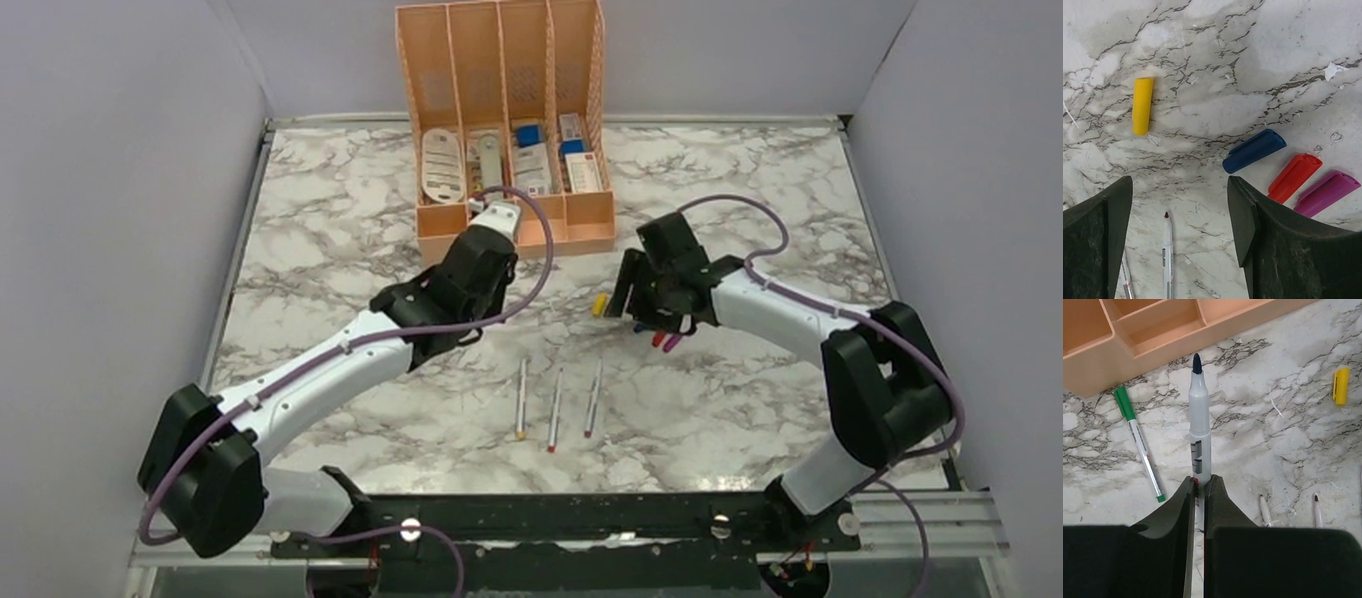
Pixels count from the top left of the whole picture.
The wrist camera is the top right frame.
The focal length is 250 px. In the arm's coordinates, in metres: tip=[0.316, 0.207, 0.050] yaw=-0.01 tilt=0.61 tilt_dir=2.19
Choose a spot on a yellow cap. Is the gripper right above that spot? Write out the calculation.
Yellow cap: at (1142, 104)
Going straight down, the gripper lands at: (1199, 158)
Error right in the image ≈ -0.036 m
Error up in the image ≈ 0.039 m
Image right, in the arm's axes = (cos(yaw), sin(yaw)) = (cos(-0.01), sin(-0.01)) = (1.000, -0.010)
Image up, in the arm's axes = (-sin(yaw), cos(yaw)) = (0.010, 1.000)
Move = error right * image right + error up * image up = -0.036 * (1.000, -0.010) + 0.039 * (0.010, 1.000) = (-0.036, 0.039) m
Goal = tip + move = (0.316, 0.207) + (-0.036, 0.039) = (0.280, 0.246) m
Length of the move = sqrt((-0.036)^2 + 0.039^2) = 0.053 m
Lined up (within 0.02 m)? 0.053 >= 0.02, so no
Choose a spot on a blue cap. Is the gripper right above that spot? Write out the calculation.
Blue cap: at (1254, 151)
Going straight down, the gripper lands at: (1199, 158)
Error right in the image ≈ 0.040 m
Error up in the image ≈ 0.015 m
Image right, in the arm's axes = (cos(yaw), sin(yaw)) = (cos(-0.01), sin(-0.01)) = (1.000, -0.010)
Image up, in the arm's axes = (-sin(yaw), cos(yaw)) = (0.010, 1.000)
Move = error right * image right + error up * image up = 0.040 * (1.000, -0.010) + 0.015 * (0.010, 1.000) = (0.040, 0.015) m
Goal = tip + move = (0.316, 0.207) + (0.040, 0.015) = (0.356, 0.222) m
Length of the move = sqrt(0.040^2 + 0.015^2) = 0.043 m
Lined up (within 0.02 m)? 0.043 >= 0.02, so no
